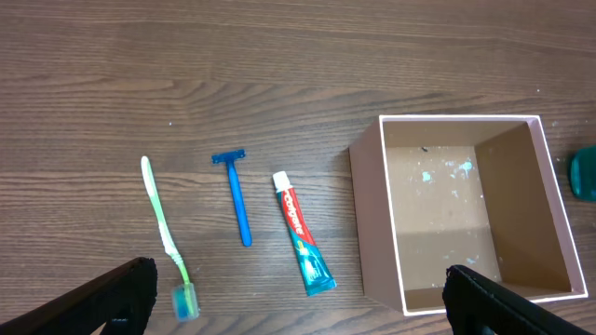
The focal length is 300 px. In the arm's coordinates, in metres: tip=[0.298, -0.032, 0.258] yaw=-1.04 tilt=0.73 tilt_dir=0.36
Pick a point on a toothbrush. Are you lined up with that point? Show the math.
Toothbrush: at (184, 302)
Spot straight below the gripper: (263, 256)
Offset right in the picture ≈ -0.082 m
Offset up in the picture ≈ -0.047 m
Picture right, in the arm's axes = (cos(yaw), sin(yaw)) = (cos(-1.04), sin(-1.04)) = (0.506, -0.862)
Picture up, in the arm's axes = (-sin(yaw), cos(yaw)) = (0.862, 0.506)
Move = offset right × picture right + offset up × picture up = -0.082 × (0.506, -0.862) + (-0.047) × (0.862, 0.506) = (-0.082, 0.047) m
Goal = tip + move = (0.298, -0.032) + (-0.082, 0.047) = (0.216, 0.015) m
Distance to move = √((-0.082)² + 0.047²) = 0.095 m
Lined up (within 0.02 m)? 0.095 ≥ 0.02, so no
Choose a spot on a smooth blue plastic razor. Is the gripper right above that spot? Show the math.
Smooth blue plastic razor: at (226, 157)
Spot straight below the gripper: (263, 256)
Offset right in the picture ≈ -0.049 m
Offset up in the picture ≈ 0.114 m
Picture right, in the arm's axes = (cos(yaw), sin(yaw)) = (cos(-1.04), sin(-1.04)) = (0.506, -0.862)
Picture up, in the arm's axes = (-sin(yaw), cos(yaw)) = (0.862, 0.506)
Move = offset right × picture right + offset up × picture up = -0.049 × (0.506, -0.862) + 0.114 × (0.862, 0.506) = (0.073, 0.100) m
Goal = tip + move = (0.298, -0.032) + (0.073, 0.100) = (0.371, 0.068) m
Distance to move = √(0.073² + 0.100²) = 0.124 m
Lined up (within 0.02 m)? 0.124 ≥ 0.02, so no
